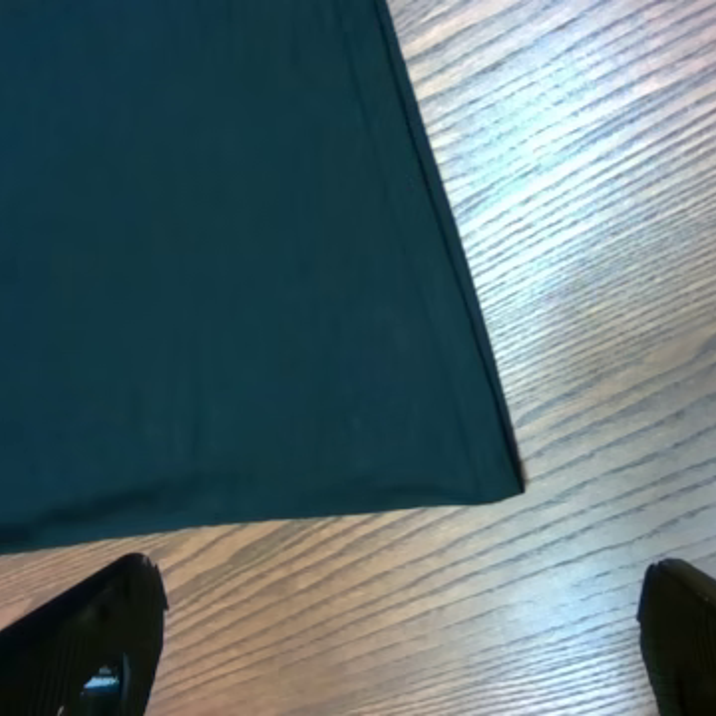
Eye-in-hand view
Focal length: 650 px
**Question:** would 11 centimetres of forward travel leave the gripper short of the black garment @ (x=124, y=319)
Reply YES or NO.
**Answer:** YES

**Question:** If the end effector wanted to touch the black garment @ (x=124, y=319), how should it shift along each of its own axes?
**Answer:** left: 14.6 centimetres, down: 5.2 centimetres, forward: 24.2 centimetres

